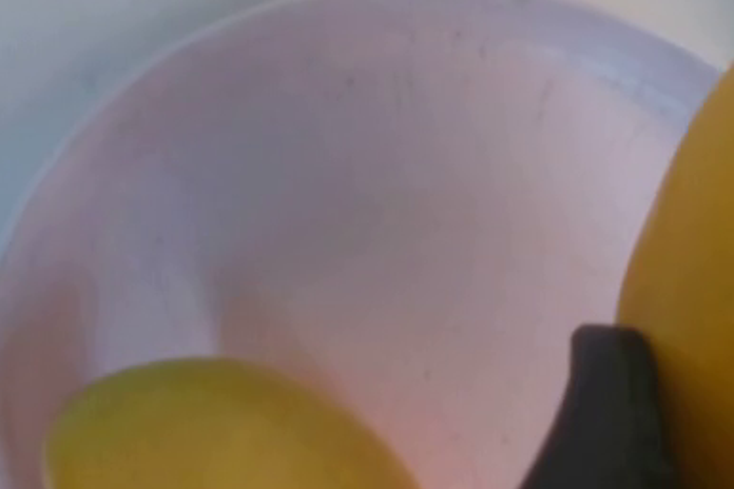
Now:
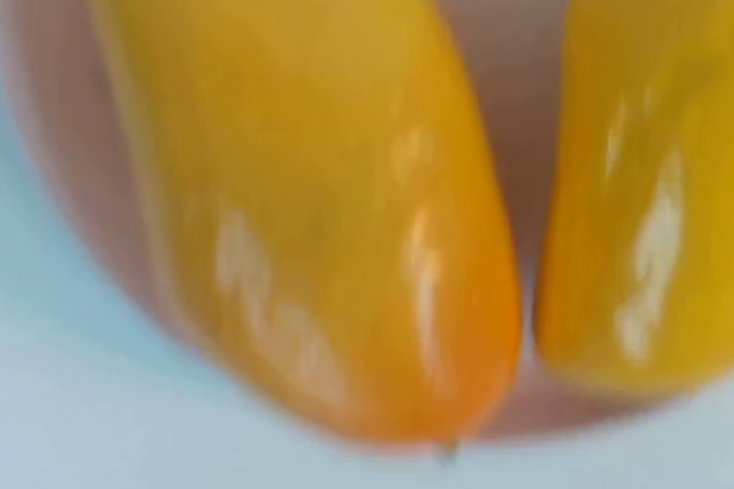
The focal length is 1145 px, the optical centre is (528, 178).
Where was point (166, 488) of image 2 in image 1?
out of view
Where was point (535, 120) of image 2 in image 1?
out of view
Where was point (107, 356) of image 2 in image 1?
out of view
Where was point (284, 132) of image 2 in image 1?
out of view
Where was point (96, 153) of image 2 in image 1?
out of view
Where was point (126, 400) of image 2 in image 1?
out of view
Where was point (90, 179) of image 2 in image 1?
out of view
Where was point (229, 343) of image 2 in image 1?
out of view
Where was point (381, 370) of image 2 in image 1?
out of view
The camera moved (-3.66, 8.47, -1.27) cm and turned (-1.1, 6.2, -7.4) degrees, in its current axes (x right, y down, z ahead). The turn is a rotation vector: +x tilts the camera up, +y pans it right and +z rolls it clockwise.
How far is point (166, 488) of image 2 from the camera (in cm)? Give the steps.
Same point in image 1: out of view, so can't triangulate
Estimated depth ≈ 28.3 cm
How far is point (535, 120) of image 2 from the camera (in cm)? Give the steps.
Same point in image 1: out of view, so can't triangulate
Estimated depth ≈ 25.7 cm
